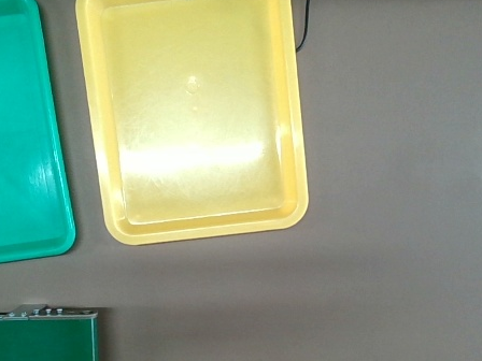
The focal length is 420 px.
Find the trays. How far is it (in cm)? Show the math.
Location: (190, 112)
Opposite edges: (91, 116), (300, 97)
Apparent size = √((300 − 91)² + (116 − 97)²) = 210 px
True size ≈ 26.4 cm
Depth = focal length × true size / apparent size = 420 × 26.4 / 210 = 52.8 cm
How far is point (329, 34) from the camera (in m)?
0.537
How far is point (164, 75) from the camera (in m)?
0.541
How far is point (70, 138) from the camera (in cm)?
54.9
